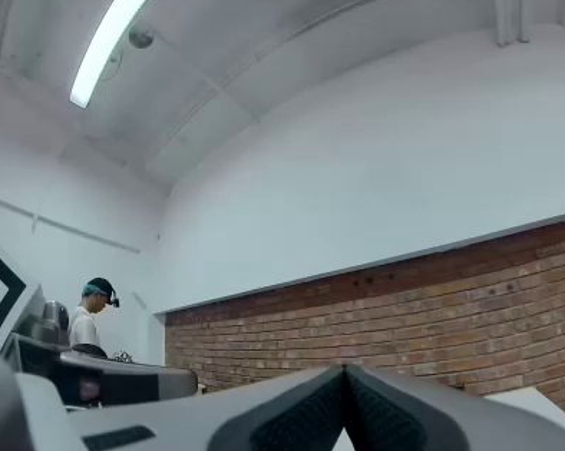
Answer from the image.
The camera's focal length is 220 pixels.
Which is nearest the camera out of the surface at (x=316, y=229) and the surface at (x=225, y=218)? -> surface at (x=316, y=229)
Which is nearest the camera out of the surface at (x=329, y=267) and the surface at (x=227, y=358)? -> surface at (x=329, y=267)
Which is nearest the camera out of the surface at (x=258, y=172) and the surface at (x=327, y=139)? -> surface at (x=327, y=139)
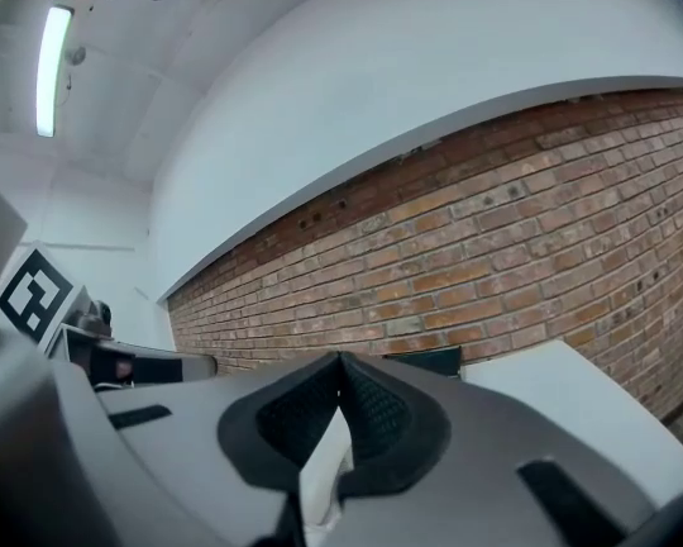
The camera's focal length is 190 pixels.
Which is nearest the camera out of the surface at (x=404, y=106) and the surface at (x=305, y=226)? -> surface at (x=404, y=106)
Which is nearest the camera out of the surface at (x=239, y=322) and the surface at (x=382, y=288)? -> surface at (x=382, y=288)
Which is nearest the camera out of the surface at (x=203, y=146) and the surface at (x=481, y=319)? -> surface at (x=481, y=319)
